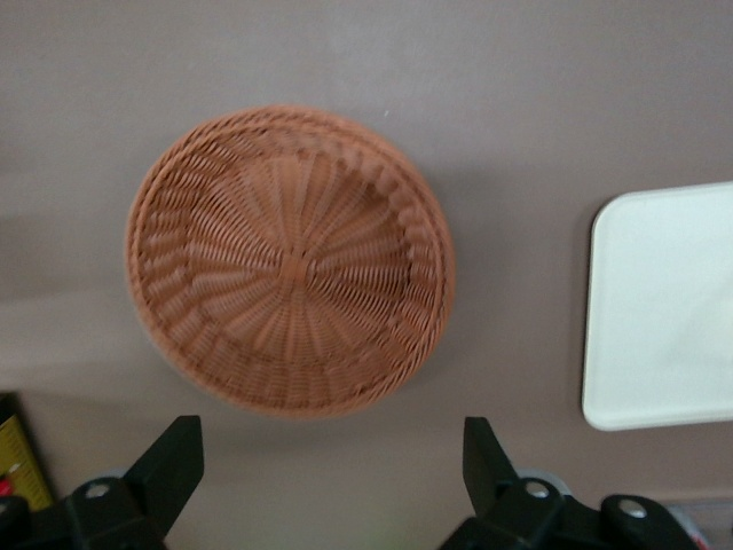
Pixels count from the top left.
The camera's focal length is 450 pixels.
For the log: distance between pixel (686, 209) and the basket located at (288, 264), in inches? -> 15.2
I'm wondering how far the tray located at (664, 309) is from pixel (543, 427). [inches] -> 7.2
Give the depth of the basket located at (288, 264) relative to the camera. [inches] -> 17.2
